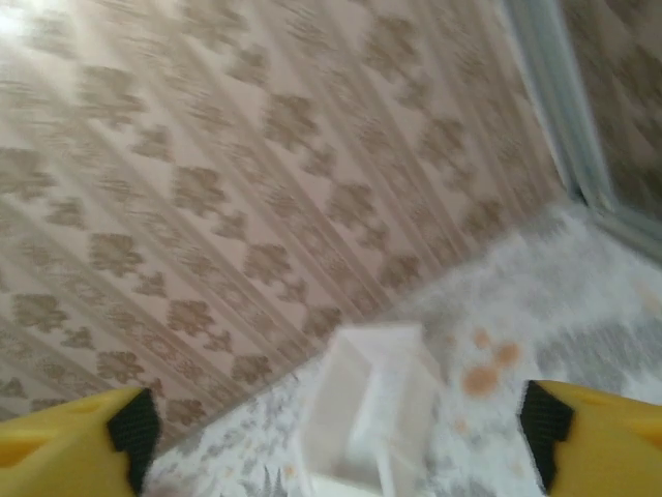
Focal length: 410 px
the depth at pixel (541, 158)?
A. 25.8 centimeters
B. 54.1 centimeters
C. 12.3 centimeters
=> B. 54.1 centimeters
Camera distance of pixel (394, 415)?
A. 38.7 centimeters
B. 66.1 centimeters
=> A. 38.7 centimeters
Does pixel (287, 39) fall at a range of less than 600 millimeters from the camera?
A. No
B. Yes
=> B. Yes
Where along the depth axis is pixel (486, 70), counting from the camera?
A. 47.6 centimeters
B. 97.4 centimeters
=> A. 47.6 centimeters
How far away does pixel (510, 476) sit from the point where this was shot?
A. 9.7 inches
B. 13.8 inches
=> B. 13.8 inches
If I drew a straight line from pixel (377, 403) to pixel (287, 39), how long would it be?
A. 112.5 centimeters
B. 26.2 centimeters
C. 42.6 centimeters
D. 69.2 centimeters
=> C. 42.6 centimeters
